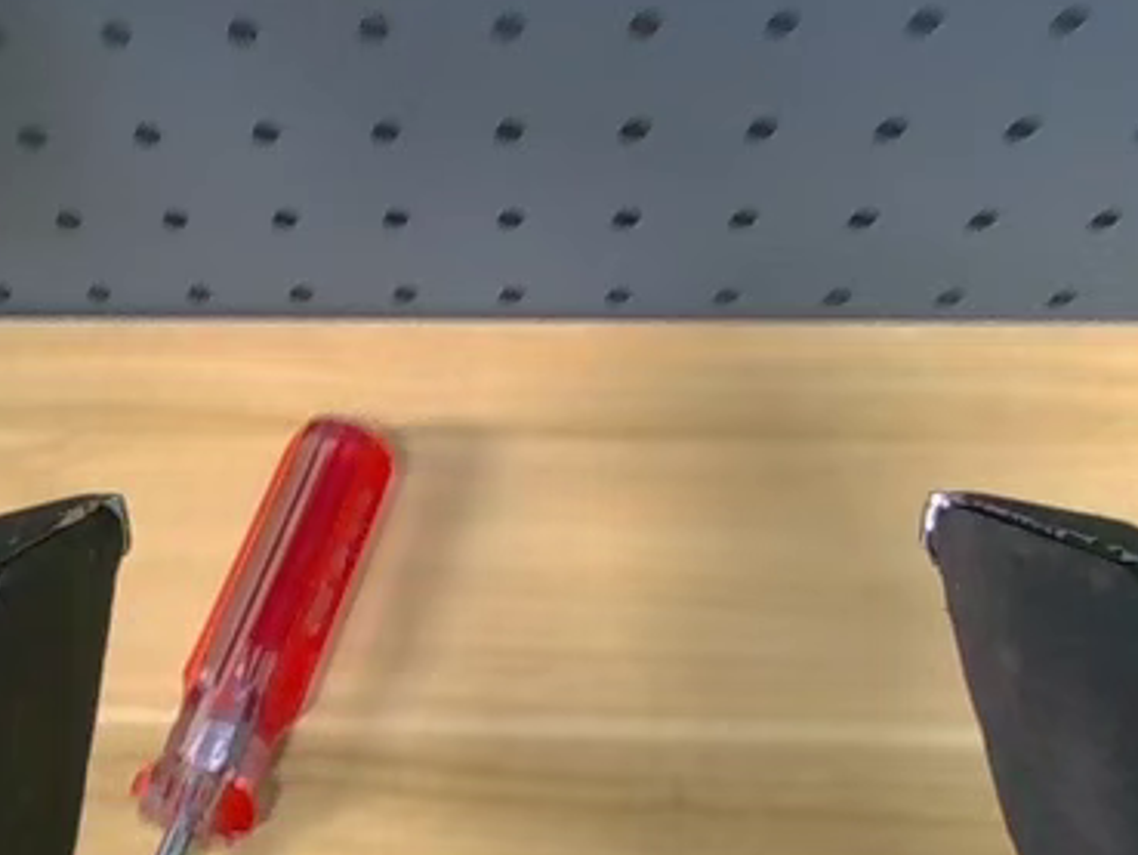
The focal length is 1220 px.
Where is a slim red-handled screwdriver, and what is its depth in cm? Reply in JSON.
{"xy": [257, 658], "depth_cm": 22.6}
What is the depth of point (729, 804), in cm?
21.3
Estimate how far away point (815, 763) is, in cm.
21.6
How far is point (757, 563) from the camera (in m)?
0.239
